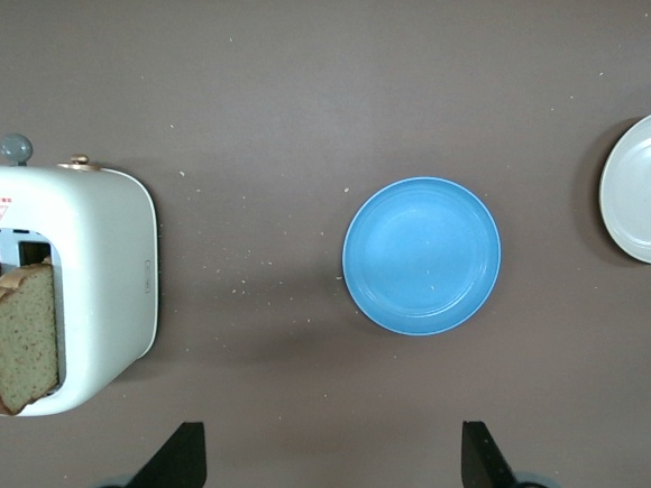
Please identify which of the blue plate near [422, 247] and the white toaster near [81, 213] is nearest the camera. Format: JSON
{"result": "white toaster"}

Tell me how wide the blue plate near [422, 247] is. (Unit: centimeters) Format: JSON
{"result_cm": 19.9}

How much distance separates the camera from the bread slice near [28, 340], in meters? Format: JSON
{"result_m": 0.345}

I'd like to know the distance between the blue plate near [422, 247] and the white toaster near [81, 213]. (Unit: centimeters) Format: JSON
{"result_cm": 36.6}

